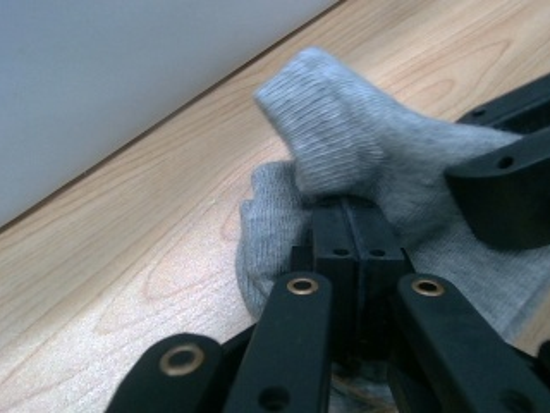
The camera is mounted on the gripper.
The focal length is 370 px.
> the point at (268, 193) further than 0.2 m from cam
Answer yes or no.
No
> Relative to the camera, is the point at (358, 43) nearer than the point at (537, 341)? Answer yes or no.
No
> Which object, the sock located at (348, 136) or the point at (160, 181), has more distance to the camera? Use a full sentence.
Out of the sock located at (348, 136) and the point at (160, 181), the one further from the camera is the point at (160, 181).
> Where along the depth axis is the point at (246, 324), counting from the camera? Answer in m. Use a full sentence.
The z-distance from the camera to the point at (246, 324) is 0.101 m.
